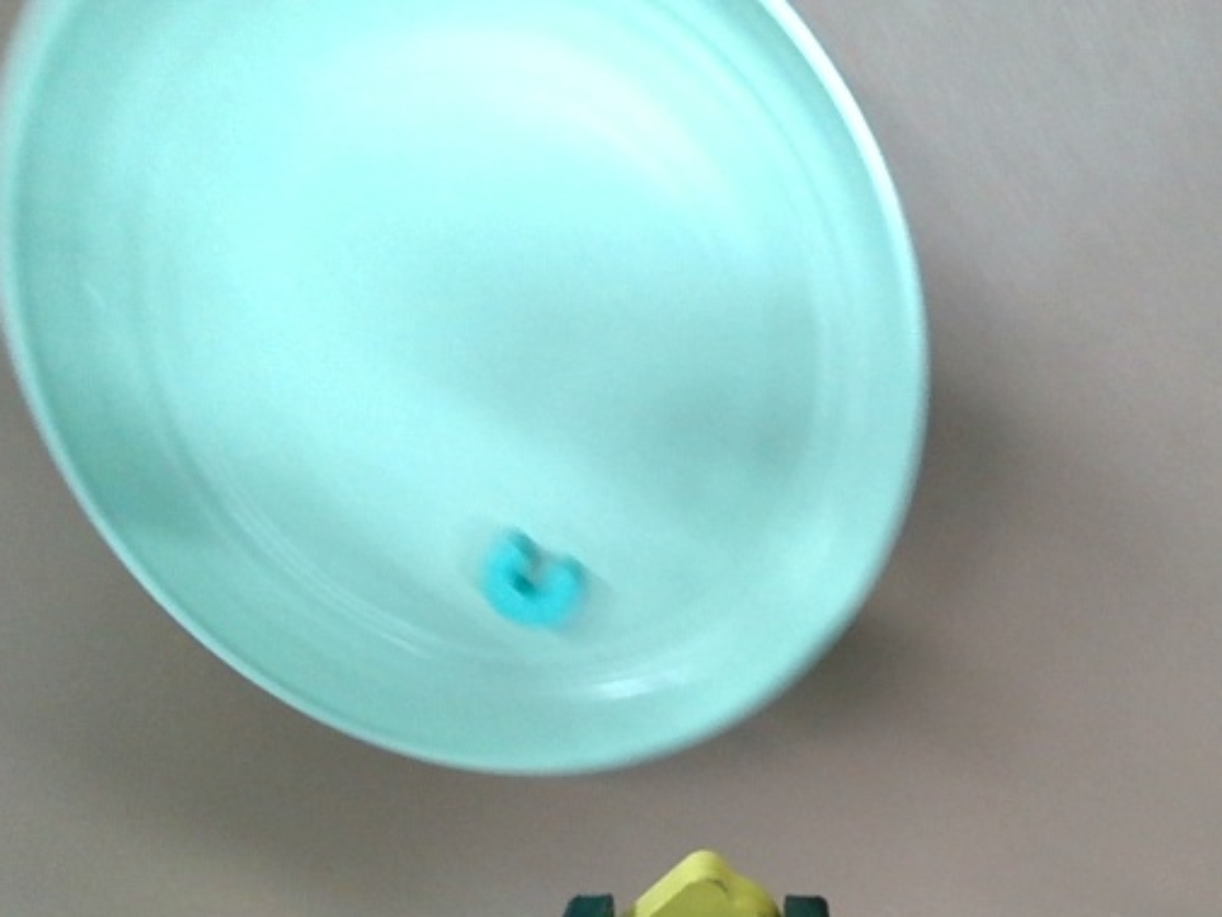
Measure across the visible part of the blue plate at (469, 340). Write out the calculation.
Real size ≈ 19.7 cm
Edges: (25, 386), (924, 386)
Apparent size = 924 − 25 = 899 px
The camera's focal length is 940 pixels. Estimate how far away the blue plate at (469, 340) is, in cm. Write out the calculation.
Depth = focal length × real size / apparent size = 940 × 19.7 / 899 = 20.6 cm
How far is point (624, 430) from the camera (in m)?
0.225
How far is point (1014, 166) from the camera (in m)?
0.197
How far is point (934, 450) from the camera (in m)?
0.224
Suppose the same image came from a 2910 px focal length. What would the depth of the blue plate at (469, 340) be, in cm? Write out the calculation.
Depth = focal length × real size / apparent size = 2910 × 19.7 / 899 = 63.8 cm
